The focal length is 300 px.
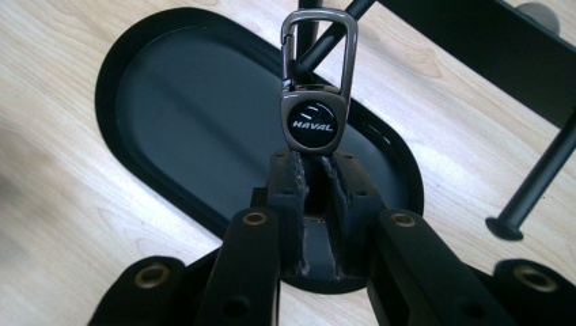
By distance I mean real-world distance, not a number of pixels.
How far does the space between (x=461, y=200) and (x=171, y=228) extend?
0.865 ft

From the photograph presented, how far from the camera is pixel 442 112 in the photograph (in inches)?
10.74

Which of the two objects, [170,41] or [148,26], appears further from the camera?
[170,41]

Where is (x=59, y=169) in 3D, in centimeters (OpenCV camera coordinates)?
(-21.2, 0.6, 27.2)

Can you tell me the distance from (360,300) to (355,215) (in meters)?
0.222

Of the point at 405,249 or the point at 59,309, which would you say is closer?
the point at 405,249

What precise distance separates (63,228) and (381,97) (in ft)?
1.039

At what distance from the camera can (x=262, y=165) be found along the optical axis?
0.880 ft

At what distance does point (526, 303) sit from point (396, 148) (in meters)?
0.219

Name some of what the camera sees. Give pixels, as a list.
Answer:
- key fob (313, 125)

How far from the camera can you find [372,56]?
0.910 ft

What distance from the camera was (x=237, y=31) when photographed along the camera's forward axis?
10.58 inches

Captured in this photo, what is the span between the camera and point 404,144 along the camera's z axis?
243mm

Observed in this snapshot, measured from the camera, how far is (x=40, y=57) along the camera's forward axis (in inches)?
10.99

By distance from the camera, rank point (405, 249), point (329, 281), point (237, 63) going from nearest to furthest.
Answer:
1. point (405, 249)
2. point (329, 281)
3. point (237, 63)

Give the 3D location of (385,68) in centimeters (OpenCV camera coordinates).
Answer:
(9.2, -8.8, 27.6)

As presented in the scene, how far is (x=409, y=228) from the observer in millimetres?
69

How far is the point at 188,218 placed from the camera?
0.268 meters
